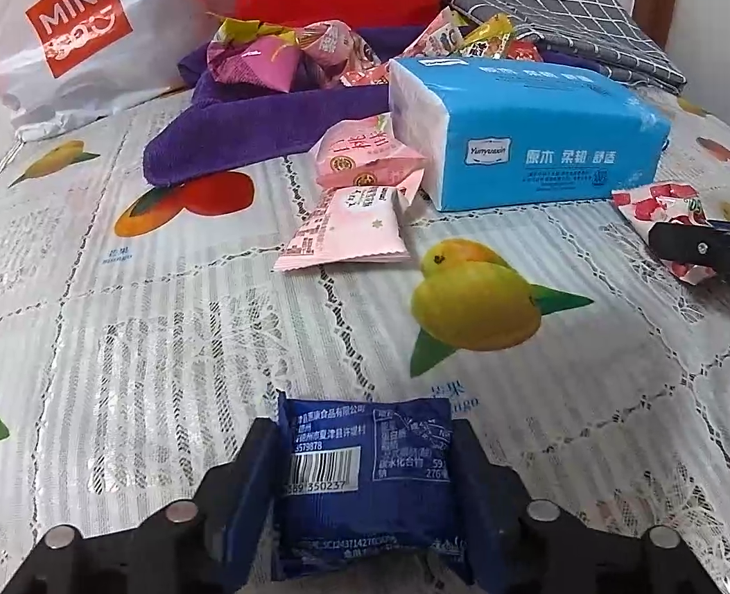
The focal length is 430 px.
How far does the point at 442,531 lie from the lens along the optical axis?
0.089 meters

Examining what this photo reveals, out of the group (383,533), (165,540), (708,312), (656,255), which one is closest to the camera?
(165,540)

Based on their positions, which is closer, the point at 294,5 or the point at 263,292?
the point at 263,292

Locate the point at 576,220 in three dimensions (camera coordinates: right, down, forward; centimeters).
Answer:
(11.3, -4.2, 20.7)

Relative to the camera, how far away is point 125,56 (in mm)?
310

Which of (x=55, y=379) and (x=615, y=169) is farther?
(x=615, y=169)

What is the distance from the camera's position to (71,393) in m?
0.133

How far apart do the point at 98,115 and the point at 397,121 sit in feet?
1.063

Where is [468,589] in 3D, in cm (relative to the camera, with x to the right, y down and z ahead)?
(2.8, 7.8, 9.2)

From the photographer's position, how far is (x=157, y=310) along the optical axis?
0.540ft

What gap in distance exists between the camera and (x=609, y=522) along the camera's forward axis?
0.102 metres

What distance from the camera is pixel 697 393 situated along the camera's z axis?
0.130 metres

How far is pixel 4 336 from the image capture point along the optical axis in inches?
6.04

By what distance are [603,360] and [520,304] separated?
40 millimetres

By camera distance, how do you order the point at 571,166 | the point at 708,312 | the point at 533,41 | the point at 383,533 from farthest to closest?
the point at 533,41 > the point at 571,166 > the point at 708,312 > the point at 383,533

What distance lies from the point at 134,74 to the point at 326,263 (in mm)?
330

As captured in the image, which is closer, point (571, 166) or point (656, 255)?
point (656, 255)

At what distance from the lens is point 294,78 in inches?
10.30

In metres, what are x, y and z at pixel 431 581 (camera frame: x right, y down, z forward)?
(0.018, 0.075, 0.094)

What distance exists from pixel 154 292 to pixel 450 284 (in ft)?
0.417

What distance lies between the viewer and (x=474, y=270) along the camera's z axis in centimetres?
17.7

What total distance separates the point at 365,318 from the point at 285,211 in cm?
8.3

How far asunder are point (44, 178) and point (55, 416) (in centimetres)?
23.5
